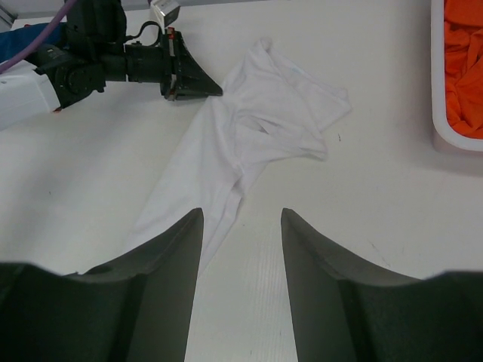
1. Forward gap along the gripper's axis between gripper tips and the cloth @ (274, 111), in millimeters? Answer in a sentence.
Along where the gripper points, the separation between its tips and the cloth @ (274, 111) is 330 mm.
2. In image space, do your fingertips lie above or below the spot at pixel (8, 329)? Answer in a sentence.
The fingertips appear above the spot at pixel (8, 329) in the image.
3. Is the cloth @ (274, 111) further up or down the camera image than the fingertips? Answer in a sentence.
In the camera image, the cloth @ (274, 111) appears further up.
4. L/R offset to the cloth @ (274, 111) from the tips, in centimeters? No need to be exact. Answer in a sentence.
To be in line with the cloth @ (274, 111), the fingertips should slide 5 cm right.
